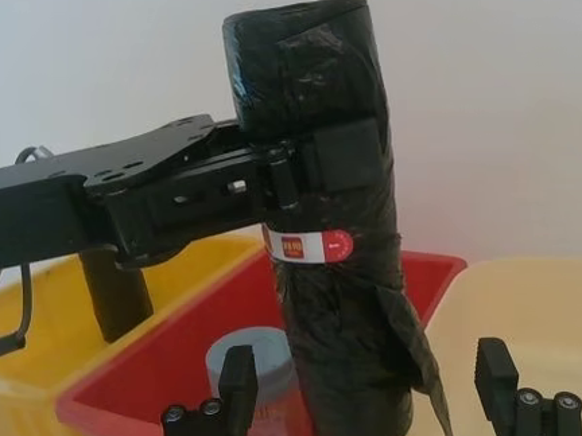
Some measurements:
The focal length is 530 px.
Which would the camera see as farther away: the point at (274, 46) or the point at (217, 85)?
The point at (217, 85).
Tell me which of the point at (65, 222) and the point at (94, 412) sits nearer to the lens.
The point at (65, 222).
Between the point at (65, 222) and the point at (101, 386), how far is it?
19.0 cm.
